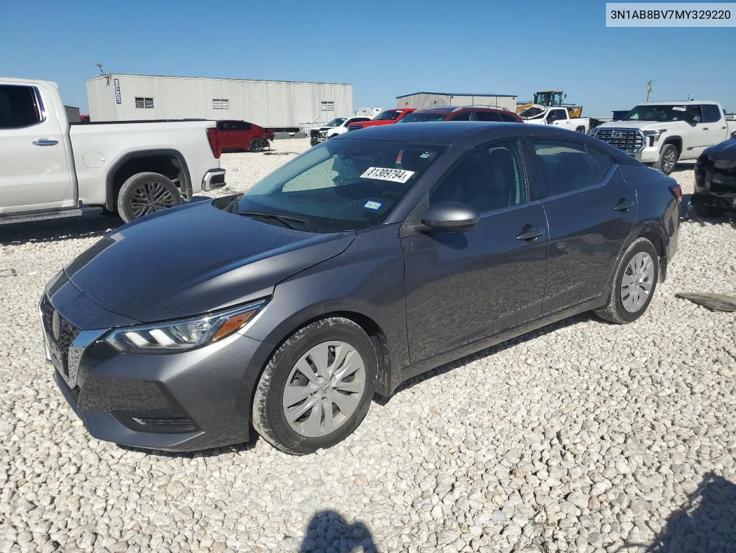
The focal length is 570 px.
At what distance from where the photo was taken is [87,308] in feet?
9.17

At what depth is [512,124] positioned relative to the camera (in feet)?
12.9

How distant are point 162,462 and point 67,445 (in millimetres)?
575

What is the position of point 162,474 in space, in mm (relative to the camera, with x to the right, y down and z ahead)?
(-1042, 1002, 2887)

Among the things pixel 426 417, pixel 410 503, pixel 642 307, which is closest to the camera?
pixel 410 503

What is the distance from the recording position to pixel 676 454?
3052 millimetres

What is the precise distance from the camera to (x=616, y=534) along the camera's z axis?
2508 mm

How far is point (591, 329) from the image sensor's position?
4.69 m

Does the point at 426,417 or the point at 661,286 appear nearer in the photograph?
the point at 426,417

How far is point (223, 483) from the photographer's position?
2.82 meters

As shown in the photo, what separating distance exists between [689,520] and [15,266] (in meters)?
6.75

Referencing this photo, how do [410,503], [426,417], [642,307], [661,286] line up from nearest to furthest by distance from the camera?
[410,503] → [426,417] → [642,307] → [661,286]

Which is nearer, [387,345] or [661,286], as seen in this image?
[387,345]

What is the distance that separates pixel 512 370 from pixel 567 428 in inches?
29.3

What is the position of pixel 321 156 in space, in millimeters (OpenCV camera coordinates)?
(-341, -885, 4193)

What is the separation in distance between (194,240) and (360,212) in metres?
0.95

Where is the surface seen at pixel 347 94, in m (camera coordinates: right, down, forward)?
(-1.52, -13.75, 43.02)

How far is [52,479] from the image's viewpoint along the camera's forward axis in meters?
2.82

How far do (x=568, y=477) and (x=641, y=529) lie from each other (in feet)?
1.37

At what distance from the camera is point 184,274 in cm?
281

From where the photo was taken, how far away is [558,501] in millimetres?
2711

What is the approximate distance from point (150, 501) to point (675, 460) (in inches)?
105

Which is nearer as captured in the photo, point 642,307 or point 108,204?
point 642,307
